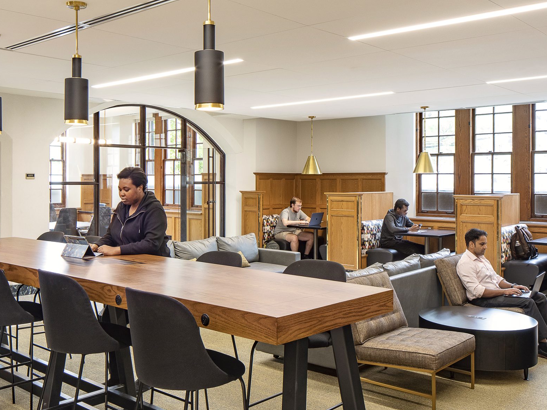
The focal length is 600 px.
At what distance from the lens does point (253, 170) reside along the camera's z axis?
11.2 m

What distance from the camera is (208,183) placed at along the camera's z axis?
11.1 meters

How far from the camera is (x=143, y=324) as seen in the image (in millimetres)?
2273

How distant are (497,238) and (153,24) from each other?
5654mm

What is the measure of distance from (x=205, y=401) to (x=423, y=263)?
275cm

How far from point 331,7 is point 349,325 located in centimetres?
240

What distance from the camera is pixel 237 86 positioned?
7.19 metres

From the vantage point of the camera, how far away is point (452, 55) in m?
5.65

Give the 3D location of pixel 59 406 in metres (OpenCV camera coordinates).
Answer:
(-1.17, 1.10, 3.17)

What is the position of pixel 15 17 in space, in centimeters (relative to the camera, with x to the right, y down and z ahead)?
(-182, -132, 418)

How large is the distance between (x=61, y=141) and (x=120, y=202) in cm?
516

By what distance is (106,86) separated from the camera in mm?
7263

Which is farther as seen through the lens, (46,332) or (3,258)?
(3,258)

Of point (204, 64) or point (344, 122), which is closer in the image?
point (204, 64)

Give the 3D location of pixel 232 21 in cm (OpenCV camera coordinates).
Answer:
(-30, -132, 438)

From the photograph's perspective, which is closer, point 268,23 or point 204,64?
point 204,64

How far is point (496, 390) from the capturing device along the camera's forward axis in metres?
4.42

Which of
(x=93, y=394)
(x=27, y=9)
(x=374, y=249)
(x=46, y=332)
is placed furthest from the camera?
(x=374, y=249)

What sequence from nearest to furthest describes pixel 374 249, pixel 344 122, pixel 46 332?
pixel 46 332
pixel 374 249
pixel 344 122

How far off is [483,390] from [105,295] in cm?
302

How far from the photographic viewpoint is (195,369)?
2247mm

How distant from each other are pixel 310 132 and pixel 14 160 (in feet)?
19.2

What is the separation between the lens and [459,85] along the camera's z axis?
7396 millimetres
